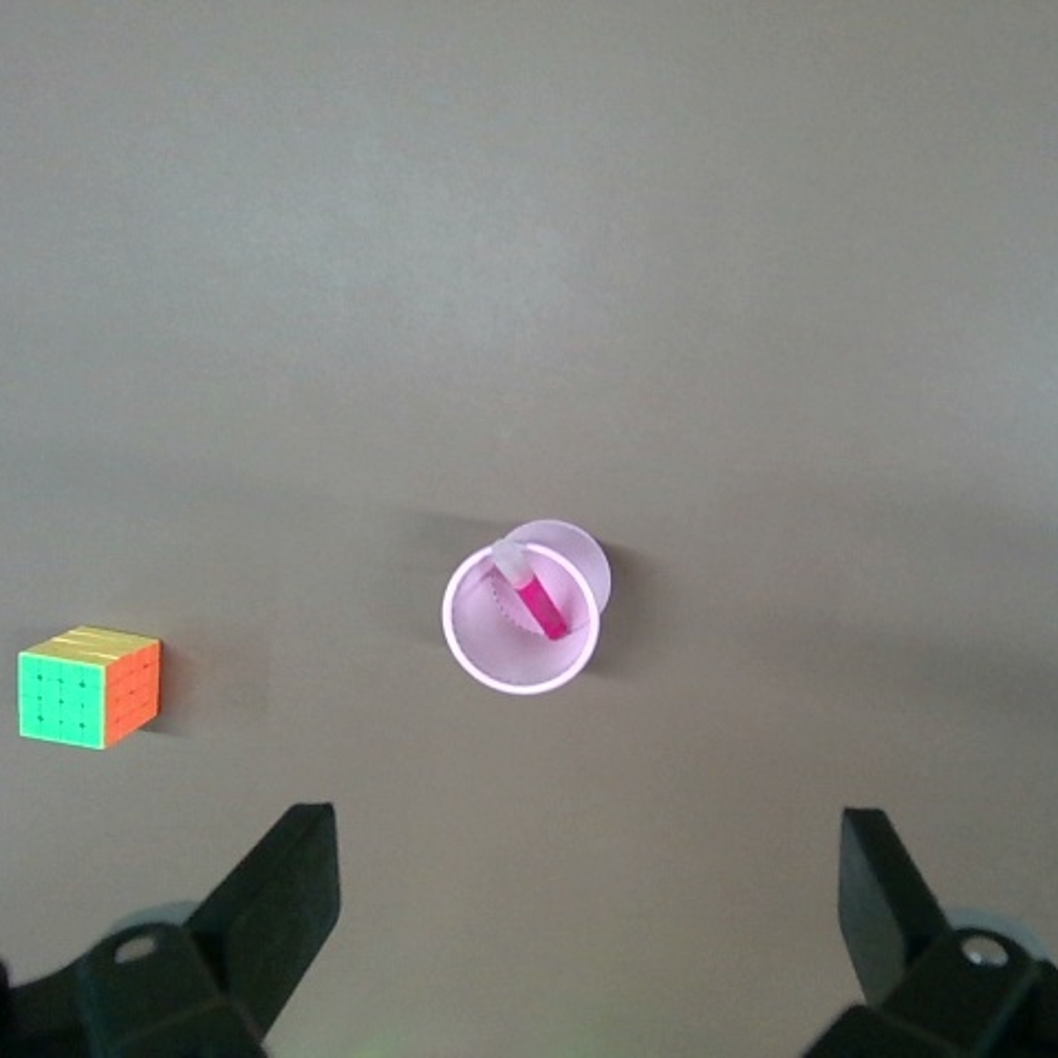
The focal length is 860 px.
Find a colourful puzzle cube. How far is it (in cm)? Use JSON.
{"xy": [91, 684], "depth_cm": 55.3}
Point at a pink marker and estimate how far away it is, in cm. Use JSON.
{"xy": [512, 563], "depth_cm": 46.7}
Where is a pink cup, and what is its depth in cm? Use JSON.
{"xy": [497, 640], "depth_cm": 54.2}
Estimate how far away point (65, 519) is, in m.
0.594
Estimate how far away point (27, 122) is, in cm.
54.4
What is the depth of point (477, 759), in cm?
60.7
